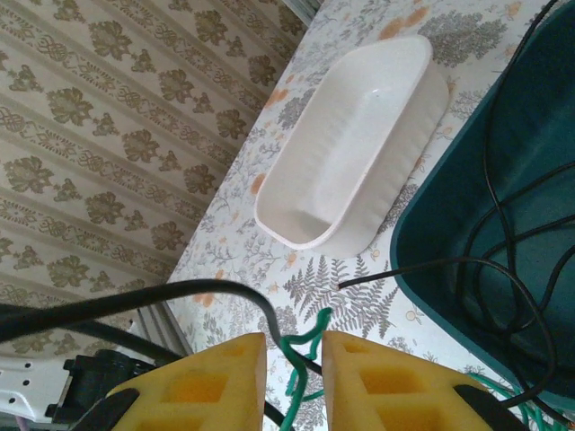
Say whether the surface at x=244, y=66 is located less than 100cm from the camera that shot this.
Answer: yes
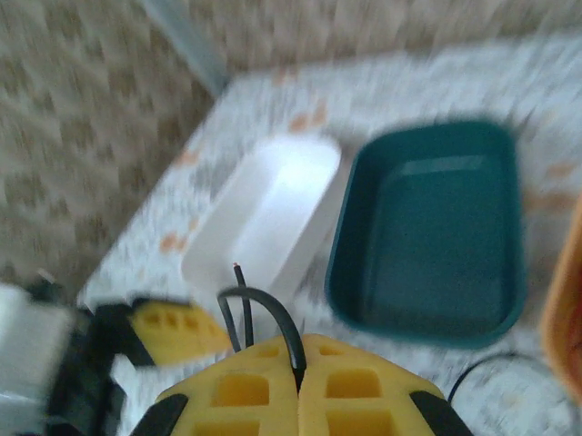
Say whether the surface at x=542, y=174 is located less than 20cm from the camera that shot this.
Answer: no
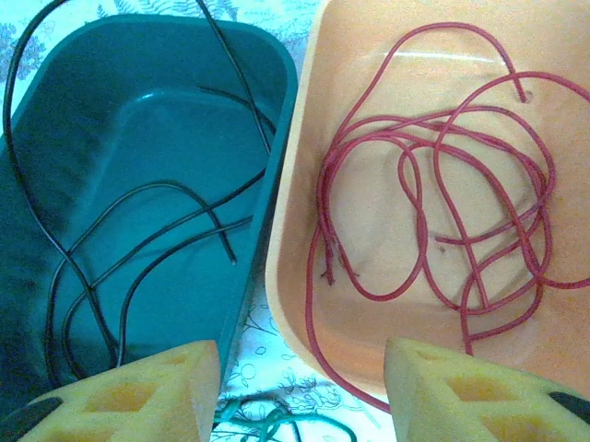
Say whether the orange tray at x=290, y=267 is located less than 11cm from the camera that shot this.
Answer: no
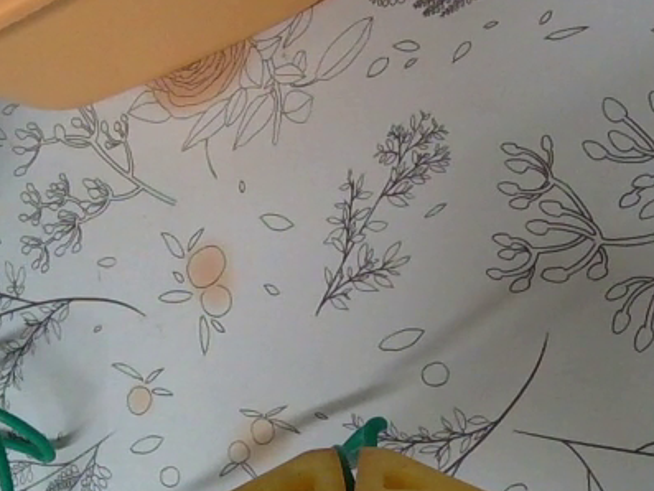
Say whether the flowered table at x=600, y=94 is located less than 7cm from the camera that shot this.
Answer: no
